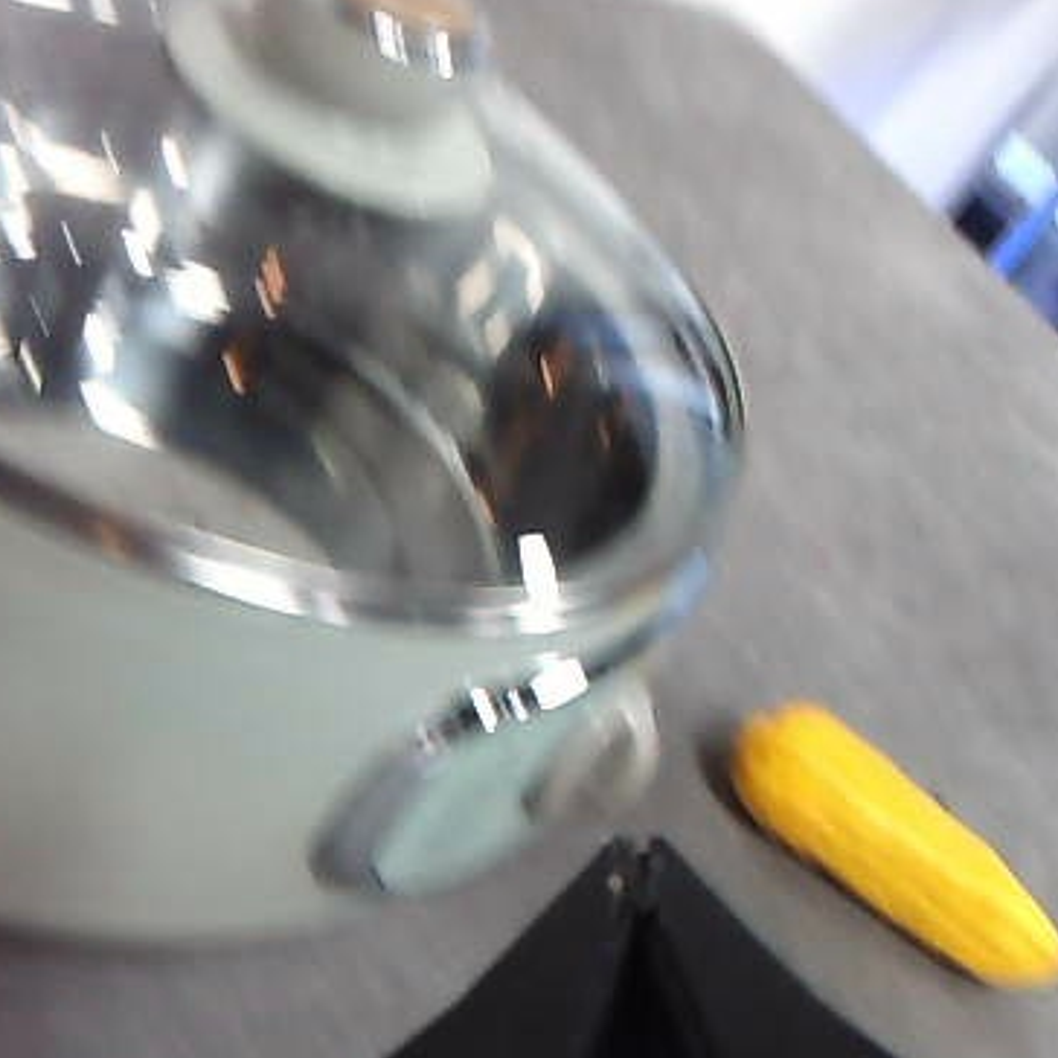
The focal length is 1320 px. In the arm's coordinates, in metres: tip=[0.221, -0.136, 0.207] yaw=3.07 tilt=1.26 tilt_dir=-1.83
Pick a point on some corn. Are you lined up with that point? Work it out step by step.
Corn: pixel (818, 783)
Spot straight below the gripper: below the picture
Error right in the picture ≈ 0.164 m
Error up in the picture ≈ 0.220 m
Picture right, in the arm's axes = (cos(yaw), sin(yaw)) = (cos(3.07), sin(3.07)) = (-0.997, 0.072)
Picture up, in the arm's axes = (-sin(yaw), cos(yaw)) = (-0.072, -0.997)
Move = error right * picture right + error up * picture up = 0.164 * (-0.997, 0.072) + 0.220 * (-0.072, -0.997) = (-0.179, -0.208) m
Target = tip + move = (0.221, -0.136) + (-0.179, -0.208) = (0.042, -0.344) m
Length of the move = sqrt((-0.179)^2 + (-0.208)^2) = 0.274 m
Lined up (within 0.02 m)? 0.274 >= 0.02, so no
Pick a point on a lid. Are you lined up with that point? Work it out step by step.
Lid: pixel (21, 251)
Spot straight below the gripper: below the picture
Error right in the picture ≈ -0.113 m
Error up in the picture ≈ 0.248 m
Picture right, in the arm's axes = (cos(yaw), sin(yaw)) = (cos(3.07), sin(3.07)) = (-0.997, 0.072)
Picture up, in the arm's axes = (-sin(yaw), cos(yaw)) = (-0.072, -0.997)
Move = error right * picture right + error up * picture up = -0.113 * (-0.997, 0.072) + 0.248 * (-0.072, -0.997) = (0.095, -0.255) m
Target = tip + move = (0.221, -0.136) + (0.095, -0.255) = (0.316, -0.391) m
Length of the move = sqrt(0.095^2 + (-0.255)^2) = 0.272 m
Lined up (within 0.02 m)? 0.272 >= 0.02, so no
